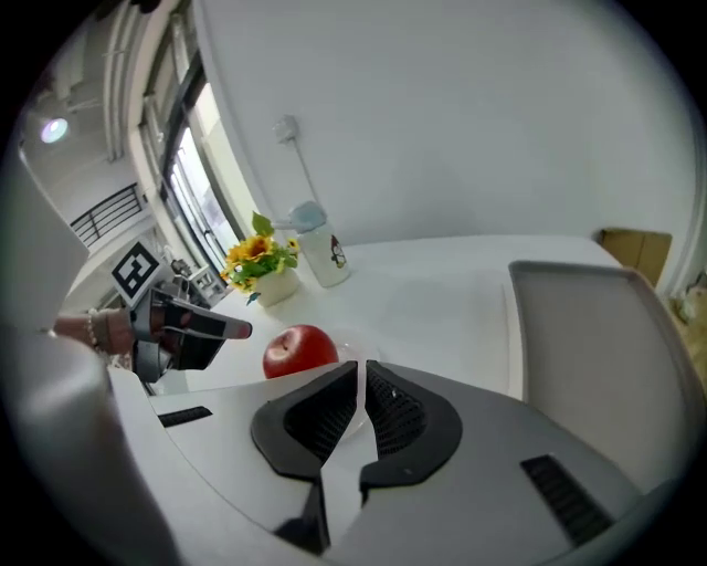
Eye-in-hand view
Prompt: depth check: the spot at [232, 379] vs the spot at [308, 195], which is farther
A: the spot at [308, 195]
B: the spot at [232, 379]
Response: A

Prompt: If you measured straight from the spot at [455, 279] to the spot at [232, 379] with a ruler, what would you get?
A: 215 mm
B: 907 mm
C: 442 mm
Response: C

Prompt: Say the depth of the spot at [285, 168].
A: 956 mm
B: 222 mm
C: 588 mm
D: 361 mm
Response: C

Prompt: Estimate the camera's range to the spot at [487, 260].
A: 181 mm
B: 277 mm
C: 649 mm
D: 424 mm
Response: B

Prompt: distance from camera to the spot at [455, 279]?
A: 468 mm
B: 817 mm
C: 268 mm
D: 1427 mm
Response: C

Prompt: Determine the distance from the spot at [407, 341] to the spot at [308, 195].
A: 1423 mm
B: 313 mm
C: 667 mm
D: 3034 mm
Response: C

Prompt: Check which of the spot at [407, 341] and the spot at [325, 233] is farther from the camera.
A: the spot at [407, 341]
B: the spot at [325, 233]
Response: B

